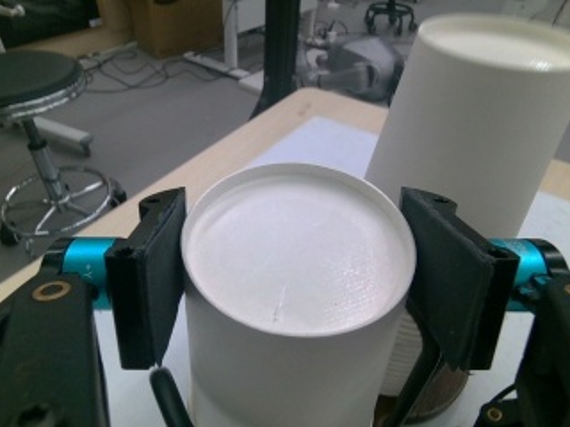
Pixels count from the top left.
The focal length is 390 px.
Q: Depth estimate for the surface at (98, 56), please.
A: 2301 mm
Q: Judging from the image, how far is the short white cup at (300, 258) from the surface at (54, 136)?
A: 1753 mm
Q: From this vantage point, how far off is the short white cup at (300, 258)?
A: 84 mm
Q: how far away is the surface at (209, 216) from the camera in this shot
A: 92 mm
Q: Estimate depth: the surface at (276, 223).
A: 91 mm
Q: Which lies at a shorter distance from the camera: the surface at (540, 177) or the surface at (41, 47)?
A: the surface at (540, 177)
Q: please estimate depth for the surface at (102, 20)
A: 2300 mm
